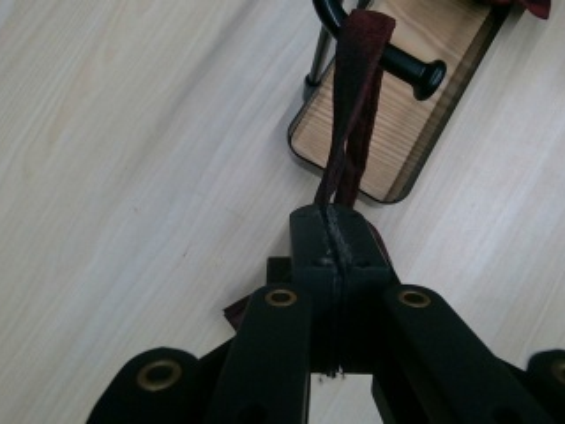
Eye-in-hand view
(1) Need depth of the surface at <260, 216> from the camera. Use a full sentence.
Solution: Relative to the camera, the surface at <260, 216> sits at a depth of 300 millimetres.
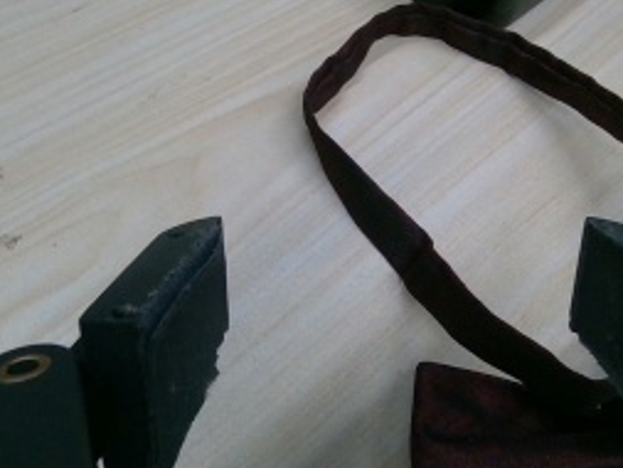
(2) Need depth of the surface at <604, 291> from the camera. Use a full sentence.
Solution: Relative to the camera, the surface at <604, 291> sits at a depth of 86 millimetres.
